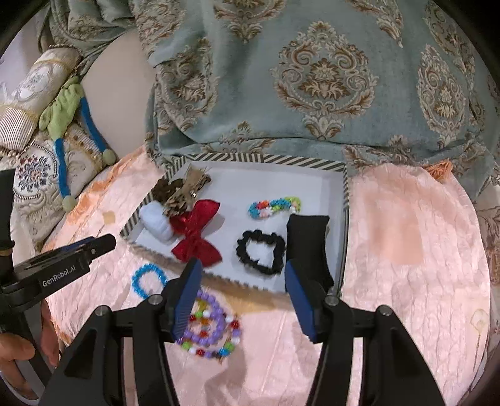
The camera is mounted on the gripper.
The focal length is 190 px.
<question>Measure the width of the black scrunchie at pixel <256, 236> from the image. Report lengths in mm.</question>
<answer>59mm</answer>
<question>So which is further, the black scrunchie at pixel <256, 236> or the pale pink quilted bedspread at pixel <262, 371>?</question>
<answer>the black scrunchie</answer>
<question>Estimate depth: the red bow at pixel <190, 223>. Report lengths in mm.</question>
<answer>267mm</answer>
